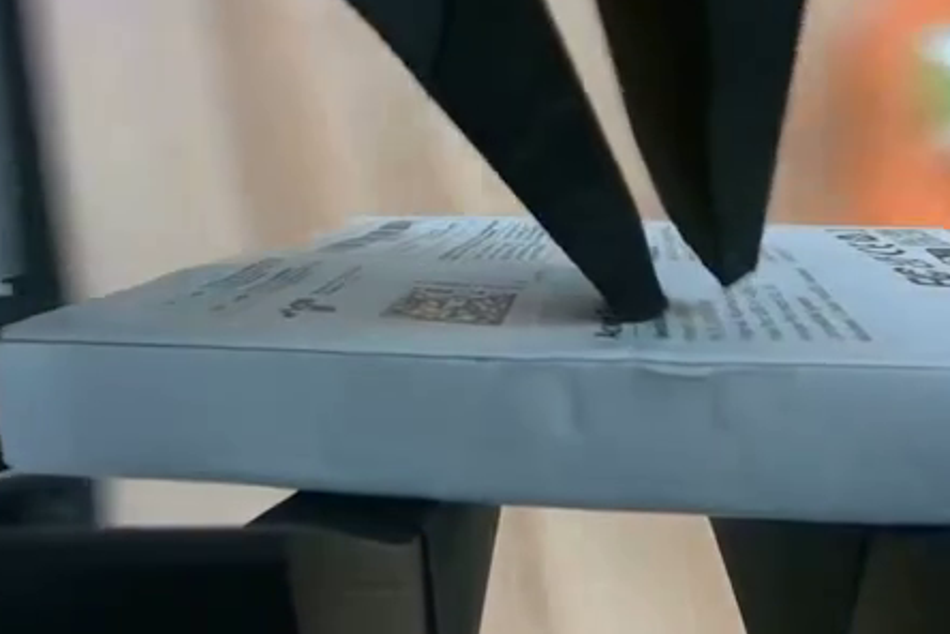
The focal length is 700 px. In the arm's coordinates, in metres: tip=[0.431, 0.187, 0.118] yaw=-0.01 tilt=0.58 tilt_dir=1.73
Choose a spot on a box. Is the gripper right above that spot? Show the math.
Box: at (908, 382)
Where the gripper would land: (614, 391)
Offset right in the picture ≈ 0.023 m
Offset up in the picture ≈ -0.002 m
Picture right, in the arm's axes = (cos(yaw), sin(yaw)) = (cos(-0.01), sin(-0.01)) = (1.000, -0.010)
Picture up, in the arm's axes = (-sin(yaw), cos(yaw)) = (0.010, 1.000)
Move = offset right × picture right + offset up × picture up = 0.023 × (1.000, -0.010) + (-0.002) × (0.010, 1.000) = (0.023, -0.002) m
New position = tip + move = (0.431, 0.187) + (0.023, -0.002) = (0.454, 0.185) m
Distance to move = √(0.023² + (-0.002)²) = 0.023 m
Lined up (within 0.02 m)? 0.023 ≥ 0.02, so no
